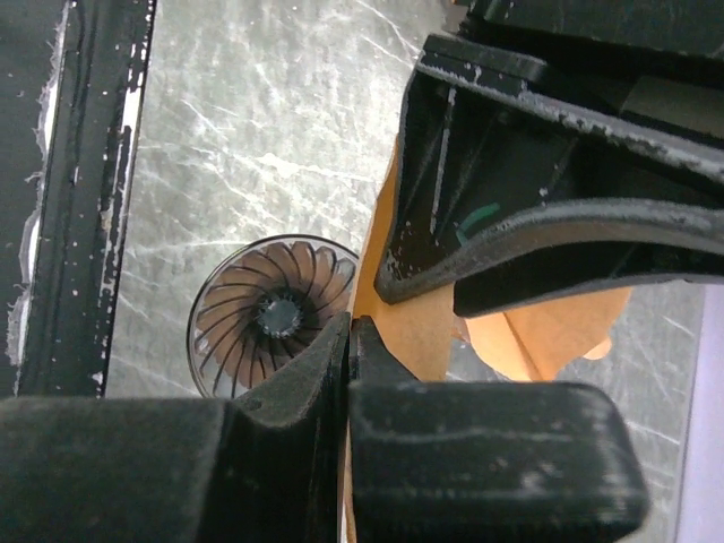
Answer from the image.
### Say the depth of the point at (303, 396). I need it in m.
0.079 m

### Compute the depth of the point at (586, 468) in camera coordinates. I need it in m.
0.030 m

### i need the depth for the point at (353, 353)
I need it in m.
0.105 m

